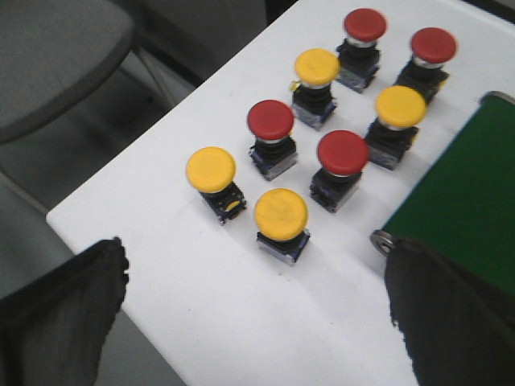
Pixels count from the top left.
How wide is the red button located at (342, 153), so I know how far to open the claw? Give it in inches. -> Around 1.5 inches.
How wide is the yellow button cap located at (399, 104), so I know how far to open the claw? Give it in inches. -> Around 1.5 inches.
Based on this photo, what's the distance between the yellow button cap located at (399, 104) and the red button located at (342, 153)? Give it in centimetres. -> Around 6.2 centimetres.
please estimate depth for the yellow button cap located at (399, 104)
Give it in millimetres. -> Around 307 millimetres.
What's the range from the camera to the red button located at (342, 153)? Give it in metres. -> Around 0.292 metres.
